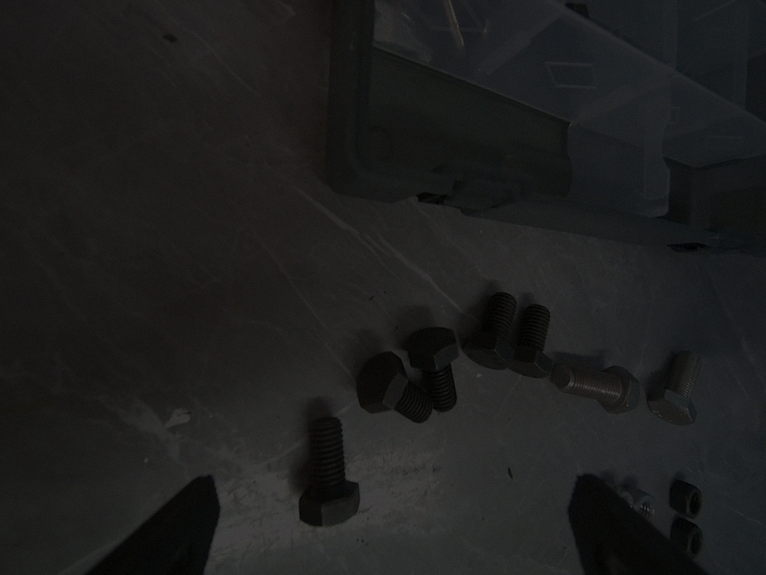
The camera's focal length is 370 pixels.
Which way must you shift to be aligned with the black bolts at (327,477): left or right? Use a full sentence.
Measured against the claw, the black bolts at (327,477) lie left.
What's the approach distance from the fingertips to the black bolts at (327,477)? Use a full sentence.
Measured along the approach axis, the fingertips are short of the black bolts at (327,477) by 36 mm.
